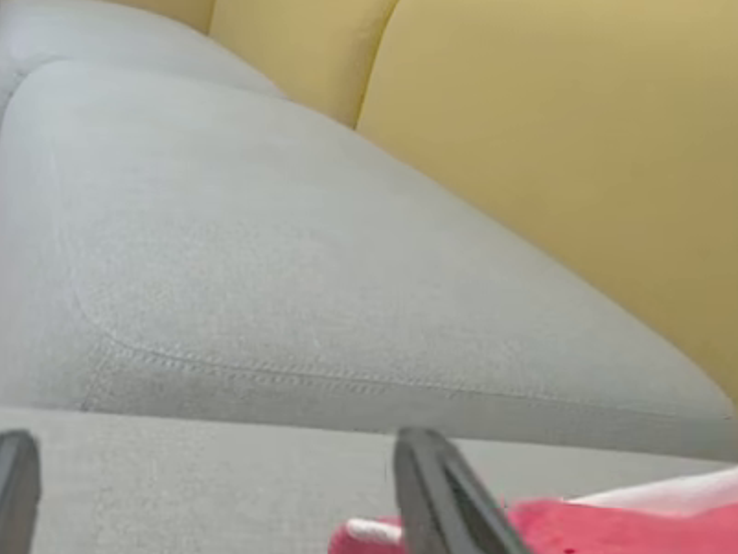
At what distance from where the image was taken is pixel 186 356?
1.827 feet

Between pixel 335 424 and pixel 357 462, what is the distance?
0.209 metres

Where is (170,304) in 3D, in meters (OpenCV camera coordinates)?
(-0.130, 0.018, 0.585)

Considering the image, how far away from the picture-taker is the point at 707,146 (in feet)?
3.056

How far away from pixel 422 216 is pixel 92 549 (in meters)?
0.690

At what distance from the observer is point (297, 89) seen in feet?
6.242

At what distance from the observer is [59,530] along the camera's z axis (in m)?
0.271

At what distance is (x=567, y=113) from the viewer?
1137 mm

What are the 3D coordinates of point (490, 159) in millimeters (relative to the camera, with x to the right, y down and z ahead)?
(154, -151, 1256)

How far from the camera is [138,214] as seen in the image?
2.362 ft

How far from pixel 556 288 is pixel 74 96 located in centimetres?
66.1

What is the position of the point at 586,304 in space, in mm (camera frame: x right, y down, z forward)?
(190, 28, 851)

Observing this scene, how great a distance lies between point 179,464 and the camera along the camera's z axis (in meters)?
0.341

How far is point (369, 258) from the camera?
733 mm

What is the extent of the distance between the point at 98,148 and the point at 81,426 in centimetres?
60.0

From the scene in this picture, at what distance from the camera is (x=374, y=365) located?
612 millimetres
